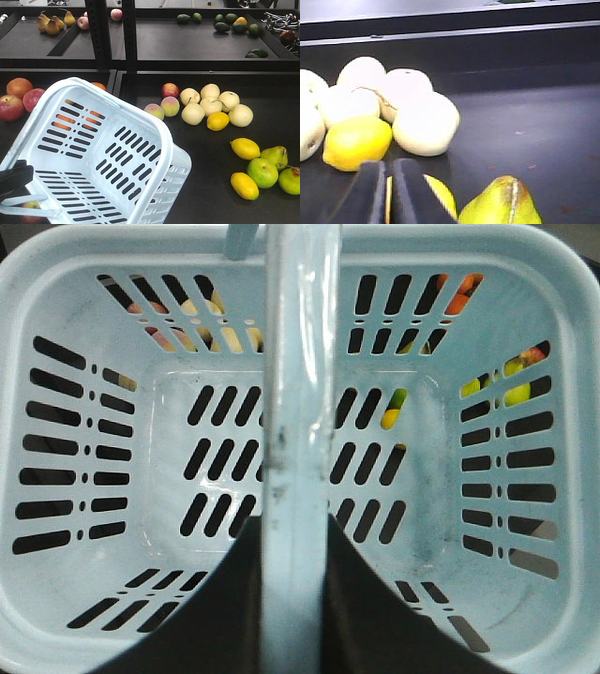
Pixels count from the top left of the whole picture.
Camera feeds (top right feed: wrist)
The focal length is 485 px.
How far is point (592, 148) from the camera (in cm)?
61.1
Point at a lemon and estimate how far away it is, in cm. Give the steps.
Location: (356, 140)
Edge pixels: (322, 157), (390, 127)
Size in pixels = √((390 - 322)² + (157 - 127)²) = 74 px
Physical size ≈ 9.1 cm
Distance from the camera = focal length · physical size / size in pixels = 485 · 9.1 / 74 = 59.6 cm
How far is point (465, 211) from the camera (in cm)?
44.9
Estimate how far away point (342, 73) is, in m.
0.729
